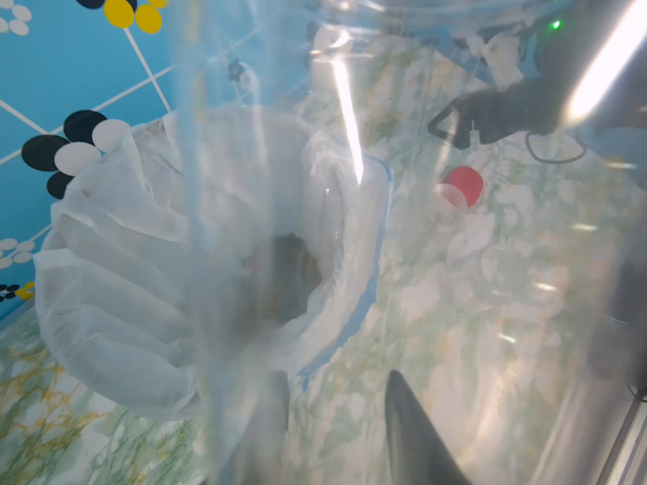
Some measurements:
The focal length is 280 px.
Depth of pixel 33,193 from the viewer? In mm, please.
438 millimetres.

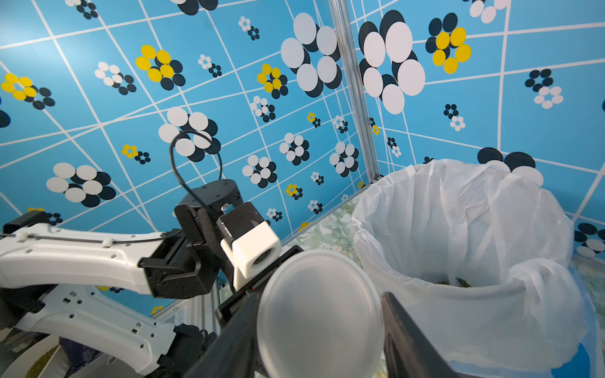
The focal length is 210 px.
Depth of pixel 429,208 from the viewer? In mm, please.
396 millimetres.

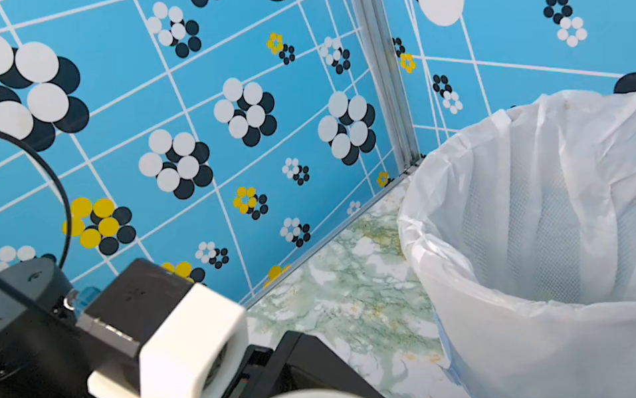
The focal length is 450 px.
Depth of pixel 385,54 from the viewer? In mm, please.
857 millimetres.

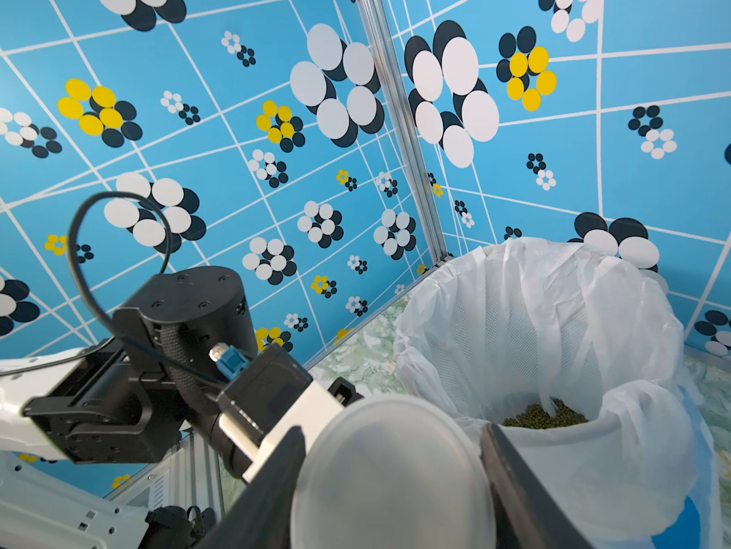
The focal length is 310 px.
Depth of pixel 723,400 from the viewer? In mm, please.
392 millimetres.

